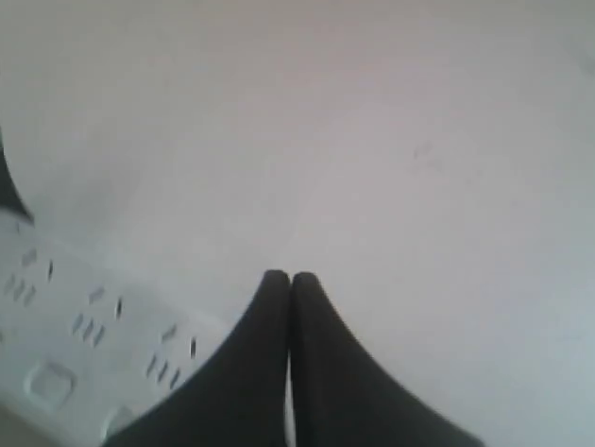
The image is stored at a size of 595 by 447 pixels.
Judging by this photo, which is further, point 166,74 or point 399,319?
point 166,74

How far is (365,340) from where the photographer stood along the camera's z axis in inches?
10.75

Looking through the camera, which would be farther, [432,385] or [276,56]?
[276,56]

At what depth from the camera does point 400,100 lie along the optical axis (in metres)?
0.375

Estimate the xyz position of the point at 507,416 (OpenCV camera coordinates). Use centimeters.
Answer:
(11.1, 10.2, 25.3)

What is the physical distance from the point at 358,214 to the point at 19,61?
32.0cm

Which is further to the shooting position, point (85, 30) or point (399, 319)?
point (85, 30)

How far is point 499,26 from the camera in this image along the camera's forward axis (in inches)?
16.88

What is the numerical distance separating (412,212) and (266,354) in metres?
0.252

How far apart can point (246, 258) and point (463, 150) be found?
184 millimetres

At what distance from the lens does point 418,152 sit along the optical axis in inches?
13.72

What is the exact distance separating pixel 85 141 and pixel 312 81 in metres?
0.184

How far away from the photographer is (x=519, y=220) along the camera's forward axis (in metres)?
0.321

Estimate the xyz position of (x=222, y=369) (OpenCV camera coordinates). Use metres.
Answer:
(-0.013, 0.025, 0.082)

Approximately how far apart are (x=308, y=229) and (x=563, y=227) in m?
0.172

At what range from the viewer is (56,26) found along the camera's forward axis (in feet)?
1.386

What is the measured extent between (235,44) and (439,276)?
264 mm

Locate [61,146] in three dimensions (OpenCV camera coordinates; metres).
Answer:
(-0.176, -0.058, 0.348)

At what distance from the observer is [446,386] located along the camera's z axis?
0.262 metres

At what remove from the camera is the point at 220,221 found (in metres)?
0.310

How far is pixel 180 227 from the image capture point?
0.308 metres
